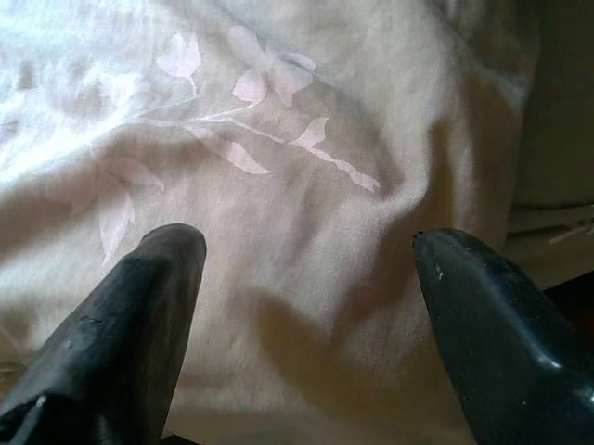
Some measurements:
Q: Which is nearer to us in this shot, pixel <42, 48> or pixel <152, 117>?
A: pixel <152, 117>
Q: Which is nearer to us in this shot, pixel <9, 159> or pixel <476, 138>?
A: pixel <476, 138>
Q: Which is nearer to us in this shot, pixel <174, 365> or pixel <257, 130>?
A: pixel <174, 365>
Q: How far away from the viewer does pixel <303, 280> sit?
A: 12.1 cm
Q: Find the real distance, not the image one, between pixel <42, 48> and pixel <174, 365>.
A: 18.5 cm
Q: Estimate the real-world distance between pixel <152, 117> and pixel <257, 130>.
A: 4.6 cm
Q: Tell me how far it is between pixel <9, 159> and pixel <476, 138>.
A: 19.4 cm
